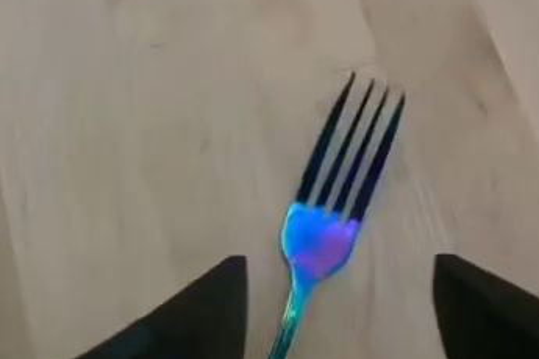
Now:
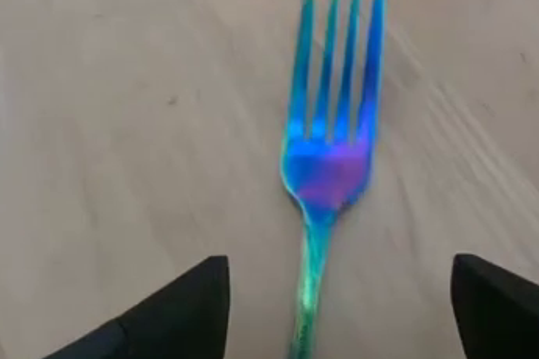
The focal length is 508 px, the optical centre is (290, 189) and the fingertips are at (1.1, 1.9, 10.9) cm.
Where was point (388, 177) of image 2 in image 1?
[363, 257]
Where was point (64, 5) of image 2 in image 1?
[124, 25]
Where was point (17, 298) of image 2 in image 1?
[52, 294]
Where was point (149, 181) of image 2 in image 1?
[171, 215]
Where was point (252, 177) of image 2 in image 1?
[257, 231]
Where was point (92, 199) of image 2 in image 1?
[122, 219]
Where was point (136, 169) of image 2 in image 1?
[163, 201]
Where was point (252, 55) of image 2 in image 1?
[280, 121]
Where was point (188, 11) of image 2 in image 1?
[235, 65]
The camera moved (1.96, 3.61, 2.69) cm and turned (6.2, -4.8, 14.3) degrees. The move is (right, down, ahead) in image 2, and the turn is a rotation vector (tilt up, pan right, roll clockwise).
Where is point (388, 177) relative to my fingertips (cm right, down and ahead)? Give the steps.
Same point in image 1: (363, 257)
Lens distortion: small
Without the rotation = (363, 257) rotated by (-6.2, 4.8, -14.3) degrees = (431, 289)
Disparity in y = 289 - 177 = 112 px
Pixels from centre = 289 - 189 = 100 px
Depth = (focal length * move down - pixels from centre * move ahead) / disparity = (508 * 3.61 - 100 * 2.69) / 112 = (1833.88 - 269) / 112 = 1564.88 / 112 = 14.0 cm
Right of the camera = (x - centre x) * depth / focal length = (388 - 290) * 14.0 / 508 = 2.7 cm
Down from the camera = (y - centre y) * depth / focal length = (177 - 189) * 14.0 / 508 = -0.3 cm
From the fingertips = (right, down, depth) - fingertips = (2.7, -0.3, 14.0) - (1.1, 1.9, 10.9) = (1.6, -2.2, 3.1) cm
Between the fingers? no
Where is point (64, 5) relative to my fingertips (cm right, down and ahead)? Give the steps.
Same point in image 1: (124, 25)
Lens distortion: small
Without the rotation = (124, 25) rotated by (-6.2, 4.8, -14.3) degrees = (146, 125)
Disparity in y = 125 - 5 = 120 px
Pixels from centre = 125 - 189 = -64 px
Depth = (focal length * move down - pixels from centre * move ahead) / disparity = (508 * 3.61 - (-64) * 2.69) / 120 = (1833.88 - (-172.16)) / 120 = 2006.04 / 120 = 16.7 cm
Right of the camera = (x - centre x) * depth / focal length = (64 - 290) * 16.7 / 508 = -7.4 cm
Down from the camera = (y - centre y) * depth / focal length = (5 - 189) * 16.7 / 508 = -6.0 cm
From the fingertips = (right, down, depth) - fingertips = (-7.4, -6.0, 16.7) - (1.1, 1.9, 10.9) = (-8.5, -7.9, 5.8) cm
Between the fingers? no
